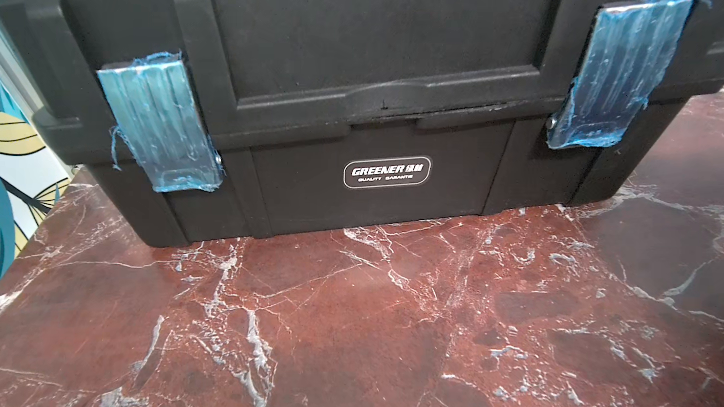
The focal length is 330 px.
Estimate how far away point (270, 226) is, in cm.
26.1
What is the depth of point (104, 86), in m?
0.17
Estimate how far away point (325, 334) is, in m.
0.21
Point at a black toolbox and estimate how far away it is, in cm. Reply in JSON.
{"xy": [361, 57], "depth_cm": 17.4}
